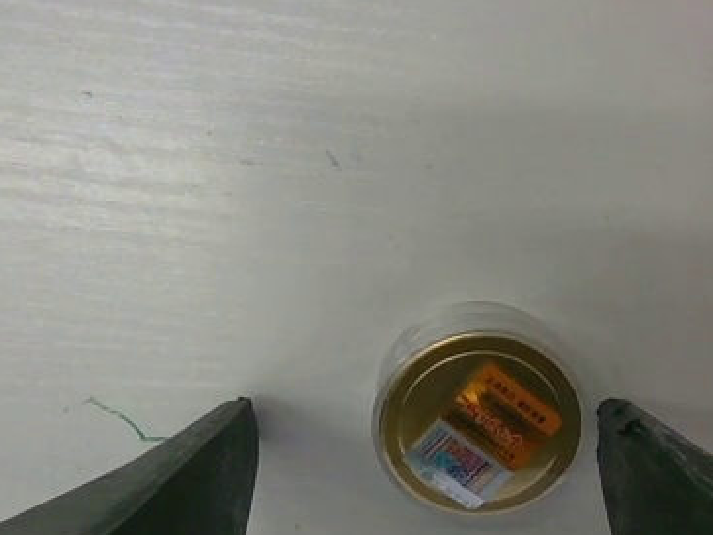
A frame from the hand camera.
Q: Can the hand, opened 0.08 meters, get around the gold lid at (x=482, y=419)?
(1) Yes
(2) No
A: 1
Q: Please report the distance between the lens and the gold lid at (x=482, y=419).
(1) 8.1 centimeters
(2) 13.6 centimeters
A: 2
